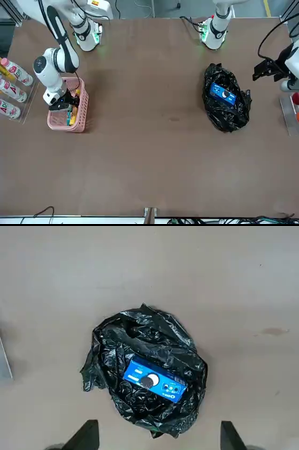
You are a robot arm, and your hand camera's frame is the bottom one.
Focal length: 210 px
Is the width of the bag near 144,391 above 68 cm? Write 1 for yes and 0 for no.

0

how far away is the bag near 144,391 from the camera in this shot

64.8 cm

